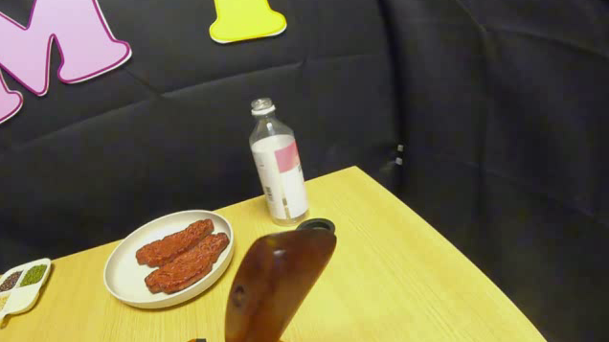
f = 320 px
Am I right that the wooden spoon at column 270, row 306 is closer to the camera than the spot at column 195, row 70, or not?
yep
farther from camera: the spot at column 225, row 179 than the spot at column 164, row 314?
yep
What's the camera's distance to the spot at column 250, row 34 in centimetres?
54.6
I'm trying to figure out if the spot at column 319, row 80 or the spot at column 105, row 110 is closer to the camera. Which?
spot at column 105, row 110
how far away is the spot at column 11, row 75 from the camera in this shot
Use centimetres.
35.4
